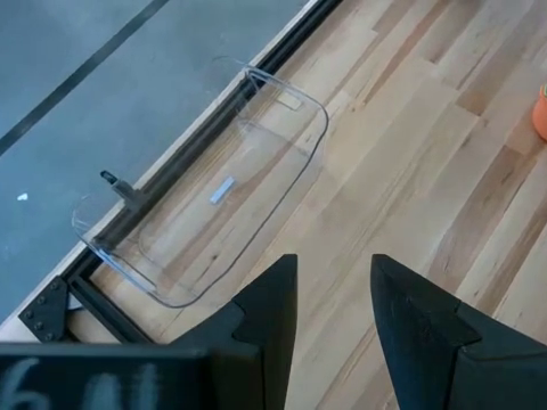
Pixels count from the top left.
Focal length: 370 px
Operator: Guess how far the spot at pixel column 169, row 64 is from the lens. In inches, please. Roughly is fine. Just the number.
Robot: 69
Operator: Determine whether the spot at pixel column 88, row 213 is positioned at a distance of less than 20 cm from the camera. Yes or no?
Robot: no
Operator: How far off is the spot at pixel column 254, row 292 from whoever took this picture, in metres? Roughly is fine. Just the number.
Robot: 0.08
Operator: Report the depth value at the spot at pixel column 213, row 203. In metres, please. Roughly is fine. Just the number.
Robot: 0.48
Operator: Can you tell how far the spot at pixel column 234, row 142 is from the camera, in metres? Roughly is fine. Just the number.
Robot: 0.51
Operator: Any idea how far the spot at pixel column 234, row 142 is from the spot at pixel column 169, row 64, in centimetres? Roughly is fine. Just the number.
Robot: 144
